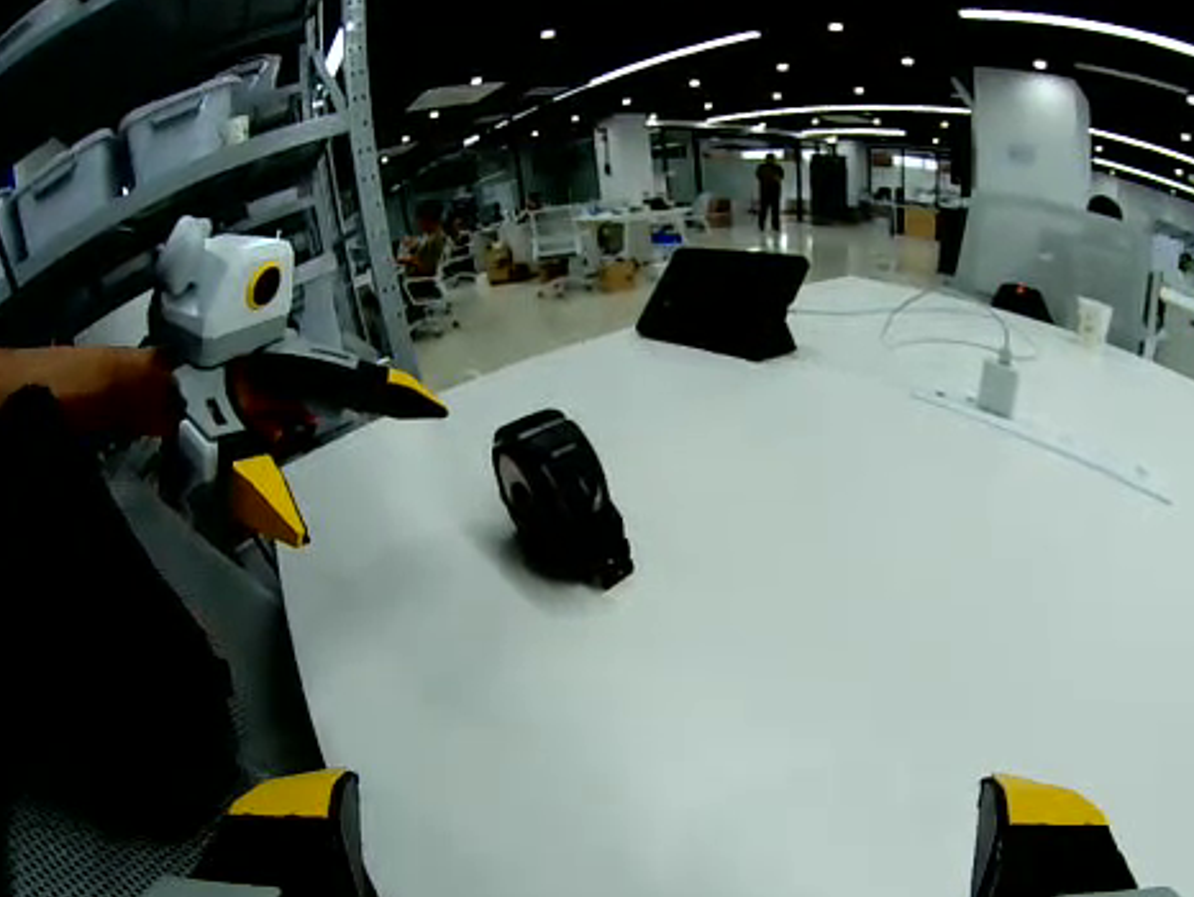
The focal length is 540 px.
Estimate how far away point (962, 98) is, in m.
3.46
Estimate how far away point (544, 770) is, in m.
0.21
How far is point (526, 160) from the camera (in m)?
4.83
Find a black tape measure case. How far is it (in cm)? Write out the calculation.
Position in the image: (552, 483)
Endpoints: (526, 418), (590, 580)
Size in the image = √((590 − 526)² + (580 − 418)²) = 174 px
True size ≈ 10.0 cm
Depth = focal length × true size ÷ size in the image = 540 × 10.0 ÷ 174 = 31.0 cm
